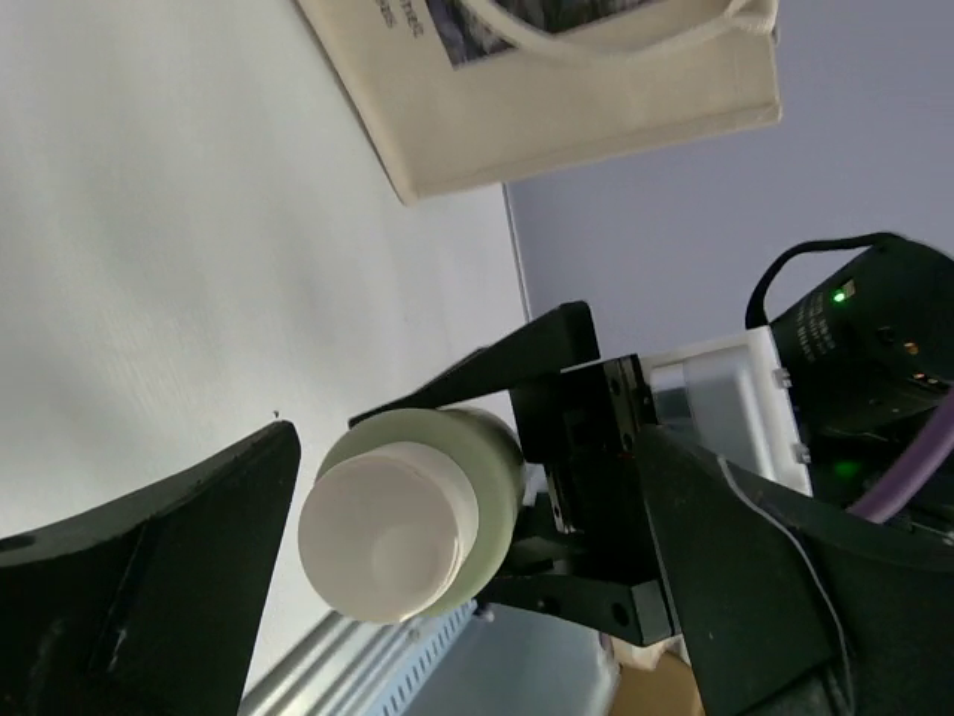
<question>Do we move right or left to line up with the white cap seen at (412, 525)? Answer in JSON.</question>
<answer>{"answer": "left"}</answer>
